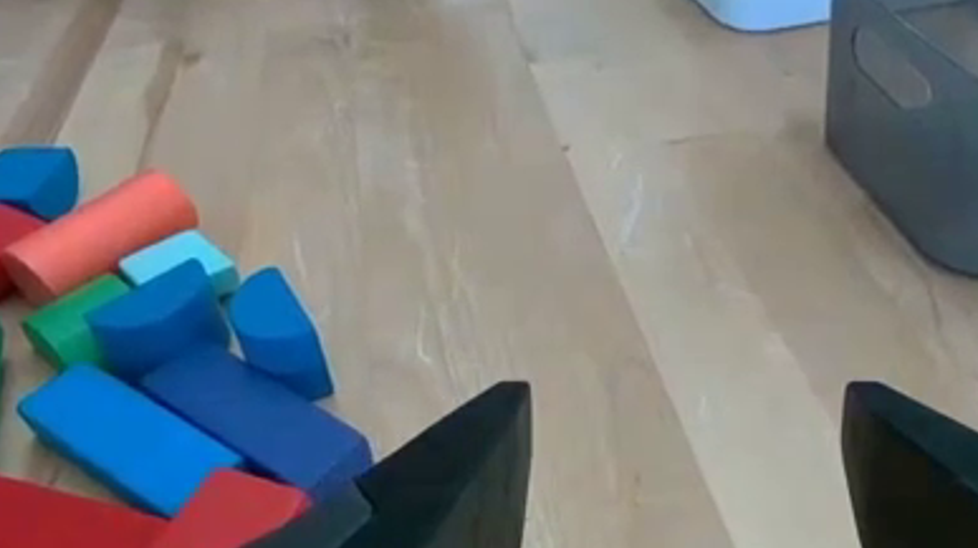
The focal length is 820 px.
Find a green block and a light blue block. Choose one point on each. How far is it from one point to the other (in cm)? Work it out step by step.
Green block: pixel (56, 327), depth ~ 26.9 cm
Light blue block: pixel (185, 248), depth ~ 30.1 cm
Difference across the image ~ 3.8 cm
Depth difference = 30.1 - 26.9 = 3.2 cm
Distance = sqrt(difference across the image**2 + depth difference**2) = sqrt(3.8**2 + 3.2**2) = 5.0 cm
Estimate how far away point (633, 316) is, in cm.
30.0
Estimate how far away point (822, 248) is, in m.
0.329
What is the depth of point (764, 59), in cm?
45.5
